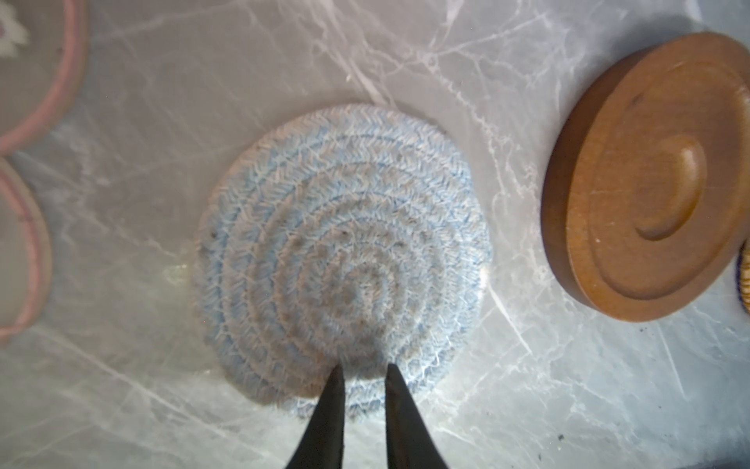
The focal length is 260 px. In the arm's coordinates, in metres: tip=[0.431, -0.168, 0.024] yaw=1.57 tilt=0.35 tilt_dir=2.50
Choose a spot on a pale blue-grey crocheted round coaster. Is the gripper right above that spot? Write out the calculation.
Pale blue-grey crocheted round coaster: pixel (345, 251)
Where the gripper would land: (361, 374)
Error right in the picture ≈ -0.005 m
Error up in the picture ≈ 0.045 m
Picture right, in the arm's axes = (cos(yaw), sin(yaw)) = (cos(1.57), sin(1.57)) = (0.001, 1.000)
Picture up, in the arm's axes = (-sin(yaw), cos(yaw)) = (-1.000, 0.001)
Move = error right * picture right + error up * picture up = -0.005 * (0.001, 1.000) + 0.045 * (-1.000, 0.001) = (-0.045, -0.005) m
New position = tip + move = (0.431, -0.168) + (-0.045, -0.005) = (0.386, -0.173) m
Distance to move = sqrt((-0.045)^2 + (-0.005)^2) = 0.045 m
Lined up (within 0.02 m)? 0.045 >= 0.02, so no
